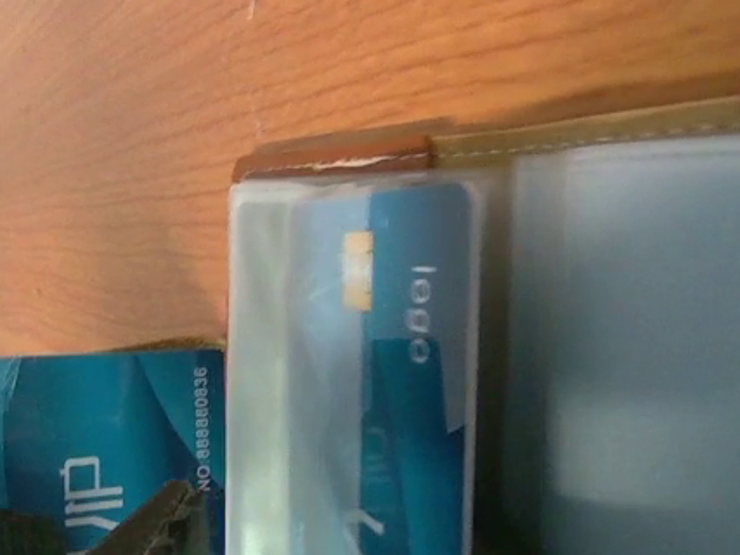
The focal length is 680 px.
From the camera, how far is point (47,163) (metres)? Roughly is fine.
About 0.27 m
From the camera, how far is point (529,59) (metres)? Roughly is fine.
About 0.09 m
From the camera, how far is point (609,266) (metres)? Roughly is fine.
About 0.08 m
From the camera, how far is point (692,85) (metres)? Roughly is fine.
About 0.08 m
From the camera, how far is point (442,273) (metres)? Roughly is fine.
About 0.08 m
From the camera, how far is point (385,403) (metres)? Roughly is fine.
About 0.08 m
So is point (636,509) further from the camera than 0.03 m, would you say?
Yes
